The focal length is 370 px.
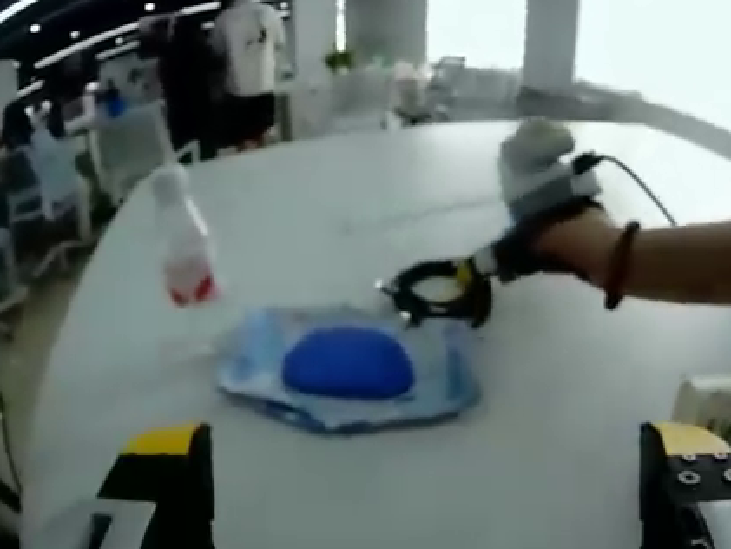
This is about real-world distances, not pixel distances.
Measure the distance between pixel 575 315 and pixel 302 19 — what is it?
5830 millimetres

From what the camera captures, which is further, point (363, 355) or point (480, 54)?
point (480, 54)

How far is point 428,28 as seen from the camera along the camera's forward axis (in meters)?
3.79

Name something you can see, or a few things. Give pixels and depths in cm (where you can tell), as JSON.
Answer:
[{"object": "water bottle", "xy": [181, 240]}, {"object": "white table", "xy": [547, 438], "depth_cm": 23.1}, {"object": "clear bag", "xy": [344, 372]}, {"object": "black cable coil", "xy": [434, 292]}]

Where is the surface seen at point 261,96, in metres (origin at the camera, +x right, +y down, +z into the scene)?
(-0.785, -1.255, 2.357)

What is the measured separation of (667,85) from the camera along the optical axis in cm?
151.3

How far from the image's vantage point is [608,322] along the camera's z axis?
1.069ft

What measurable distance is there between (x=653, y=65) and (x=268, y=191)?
2.50 metres

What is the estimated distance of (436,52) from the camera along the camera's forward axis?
12.463 ft

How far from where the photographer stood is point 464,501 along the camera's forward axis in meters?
0.20

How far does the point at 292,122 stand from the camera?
2.79 meters

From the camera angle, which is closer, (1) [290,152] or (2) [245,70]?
(1) [290,152]

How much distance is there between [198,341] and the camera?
0.35 m

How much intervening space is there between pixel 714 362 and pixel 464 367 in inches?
11.25

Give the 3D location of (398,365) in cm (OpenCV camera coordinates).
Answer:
(2.6, 7.5, 29.7)

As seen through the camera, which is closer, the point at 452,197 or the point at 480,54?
the point at 452,197

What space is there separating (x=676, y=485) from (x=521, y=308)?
32.2 cm

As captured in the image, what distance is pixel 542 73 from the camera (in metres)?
2.50
